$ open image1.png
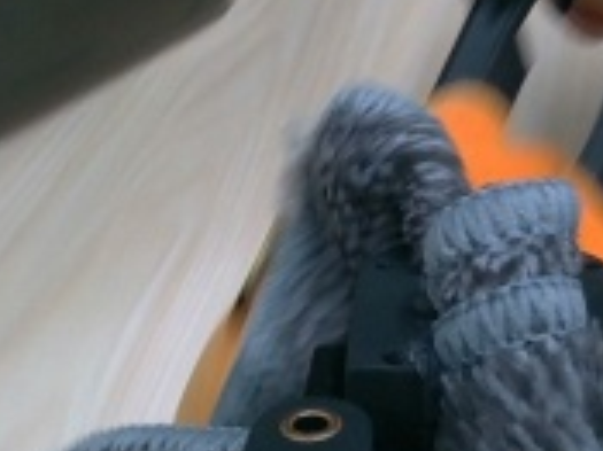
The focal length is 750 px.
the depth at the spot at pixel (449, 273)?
Approximately 0.081 m.
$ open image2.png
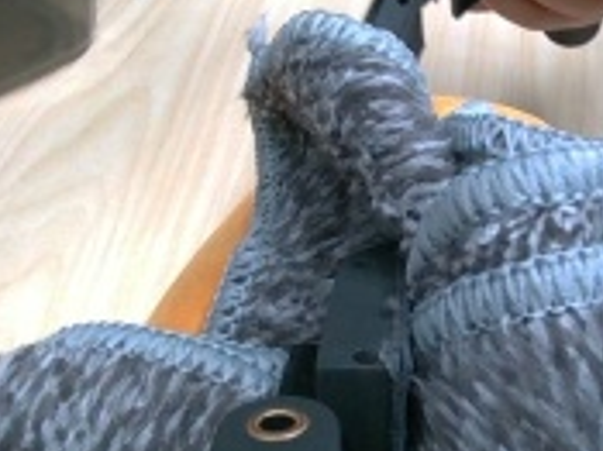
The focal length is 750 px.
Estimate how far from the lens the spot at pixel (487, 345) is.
Approximately 0.076 m.
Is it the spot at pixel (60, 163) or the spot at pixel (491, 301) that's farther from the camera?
The spot at pixel (60, 163).
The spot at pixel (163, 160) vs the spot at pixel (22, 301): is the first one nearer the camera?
No.
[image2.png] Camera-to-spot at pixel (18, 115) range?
Approximately 0.302 m.
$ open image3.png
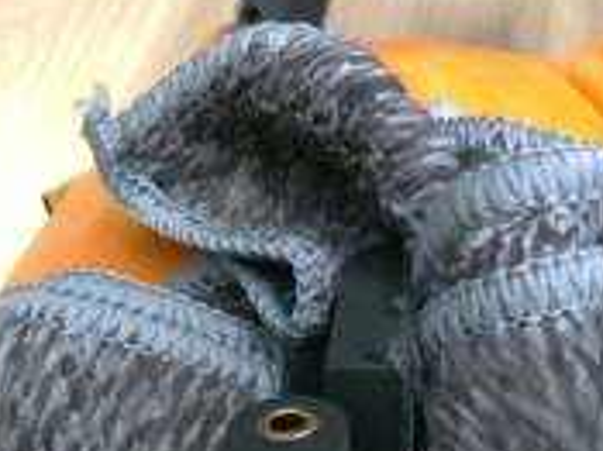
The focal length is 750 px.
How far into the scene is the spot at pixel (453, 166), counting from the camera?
Approximately 0.093 m.
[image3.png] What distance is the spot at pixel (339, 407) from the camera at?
Approximately 0.073 m.
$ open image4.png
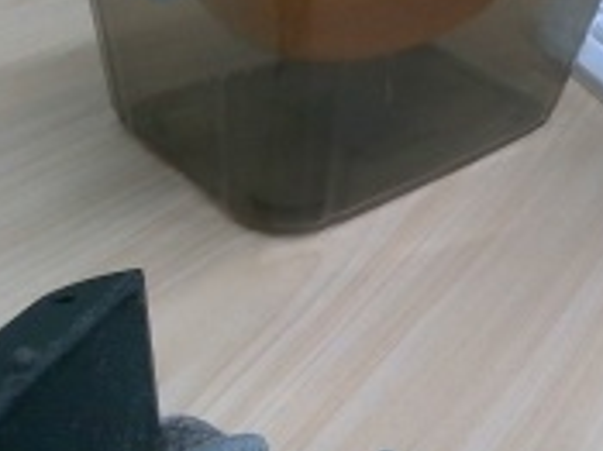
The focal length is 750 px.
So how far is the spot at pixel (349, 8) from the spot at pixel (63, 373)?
Approximately 0.177 m.
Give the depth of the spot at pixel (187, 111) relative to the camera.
Approximately 0.291 m.
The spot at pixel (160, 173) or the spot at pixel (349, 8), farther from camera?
The spot at pixel (160, 173).
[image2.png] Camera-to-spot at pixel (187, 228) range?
Approximately 0.268 m.
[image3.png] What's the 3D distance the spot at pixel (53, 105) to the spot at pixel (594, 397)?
Approximately 0.213 m.
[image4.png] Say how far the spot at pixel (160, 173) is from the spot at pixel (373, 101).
Approximately 0.101 m.
